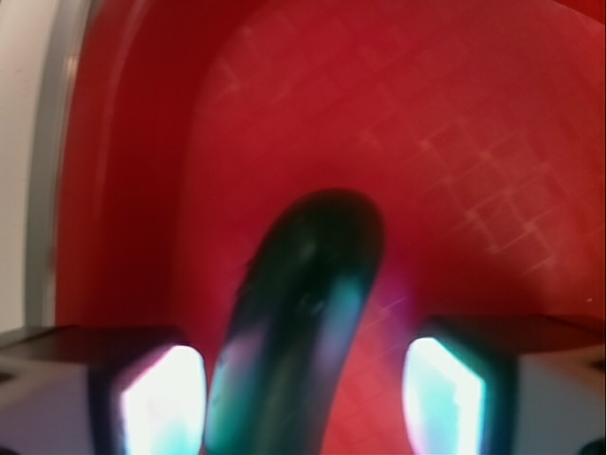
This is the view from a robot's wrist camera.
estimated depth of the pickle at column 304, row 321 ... 60 millimetres
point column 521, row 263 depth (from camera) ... 67 millimetres
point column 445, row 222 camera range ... 68 millimetres
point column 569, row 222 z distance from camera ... 64 millimetres
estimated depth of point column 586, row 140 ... 61 millimetres
